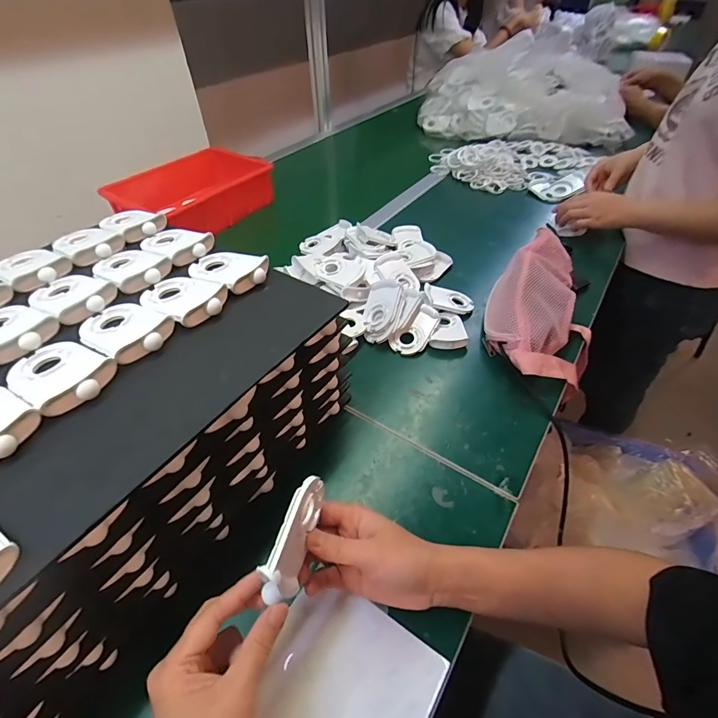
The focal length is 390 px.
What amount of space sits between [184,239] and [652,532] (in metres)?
1.106

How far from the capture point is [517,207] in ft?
2.901

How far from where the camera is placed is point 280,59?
1111 mm

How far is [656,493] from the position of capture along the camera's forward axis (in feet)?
2.839

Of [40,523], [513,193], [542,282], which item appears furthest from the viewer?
[513,193]

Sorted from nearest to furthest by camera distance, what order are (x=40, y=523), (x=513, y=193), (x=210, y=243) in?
(x=40, y=523) → (x=210, y=243) → (x=513, y=193)

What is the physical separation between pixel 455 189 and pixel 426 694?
38.40 inches

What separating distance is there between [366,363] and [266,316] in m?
0.219

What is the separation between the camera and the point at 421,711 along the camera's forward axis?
291mm

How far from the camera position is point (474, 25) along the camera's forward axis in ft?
5.607

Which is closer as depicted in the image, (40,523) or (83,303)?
(40,523)

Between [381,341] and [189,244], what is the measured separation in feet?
0.919

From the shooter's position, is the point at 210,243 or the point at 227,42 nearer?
the point at 210,243

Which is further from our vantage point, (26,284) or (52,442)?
(26,284)

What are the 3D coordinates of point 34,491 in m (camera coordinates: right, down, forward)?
(-0.205, 0.084, 0.249)

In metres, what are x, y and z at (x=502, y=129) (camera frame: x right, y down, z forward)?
(0.398, -0.636, 1.072)

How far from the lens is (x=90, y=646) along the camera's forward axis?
0.284 metres

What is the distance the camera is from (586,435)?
3.610ft

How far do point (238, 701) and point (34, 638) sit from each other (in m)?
0.129

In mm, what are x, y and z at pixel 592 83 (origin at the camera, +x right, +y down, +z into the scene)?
(681, -801, 1120)

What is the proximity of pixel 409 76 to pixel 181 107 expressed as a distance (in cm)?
124.6

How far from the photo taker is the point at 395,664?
1.032ft

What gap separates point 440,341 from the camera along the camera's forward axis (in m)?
0.562
